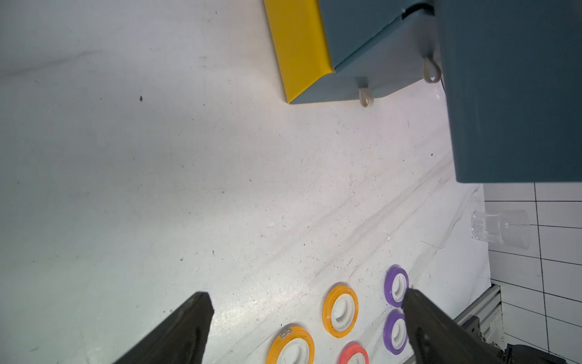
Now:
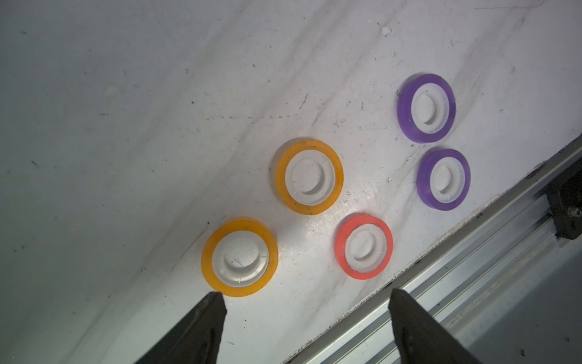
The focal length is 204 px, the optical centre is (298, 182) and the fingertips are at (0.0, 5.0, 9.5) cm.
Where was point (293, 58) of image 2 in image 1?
[352, 237]
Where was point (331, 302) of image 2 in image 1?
out of view
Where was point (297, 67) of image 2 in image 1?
[352, 243]
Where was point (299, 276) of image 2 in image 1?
out of view
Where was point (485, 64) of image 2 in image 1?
[421, 269]
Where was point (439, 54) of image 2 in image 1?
[405, 257]
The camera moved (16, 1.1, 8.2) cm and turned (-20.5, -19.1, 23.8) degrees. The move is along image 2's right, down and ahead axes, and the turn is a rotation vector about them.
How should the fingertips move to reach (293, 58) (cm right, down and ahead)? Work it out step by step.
Same point in image 1: (352, 237)
Lens distortion: small
Without the rotation = (352, 237) rotated by (20.5, 19.1, -23.8) degrees = (438, 121)
Parallax in x = 438 - 293 = 145 px
Pixels from centre = 438 - 298 = 140 px
Depth = (focal length * move right - pixels from centre * move ahead) / parallax = (204 * 16 - 140 * 8.2) / 145 = (3264 - 1148) / 145 = 2116 / 145 = 14.6 cm
Right of the camera ~ -0.4 cm
Down from the camera ~ -8.3 cm
Offset = (right, down, depth) - fingertips = (-0.4, -8.3, 14.6) - (0.0, 5.0, 9.5) = (-0.4, -13.3, 5.1) cm
Would closing now pinch that exact spot? no
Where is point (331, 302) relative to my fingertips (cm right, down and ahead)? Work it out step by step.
Same point in image 1: out of view, so can't triangulate
Depth by eye ~ 17.7 cm
Right of the camera ~ 2.8 cm
Down from the camera ~ 9.7 cm
Offset = (right, down, depth) - fingertips = (2.8, 9.7, 17.7) - (0.0, 5.0, 9.5) = (2.8, 4.7, 8.2) cm
Would closing now pinch that exact spot? no
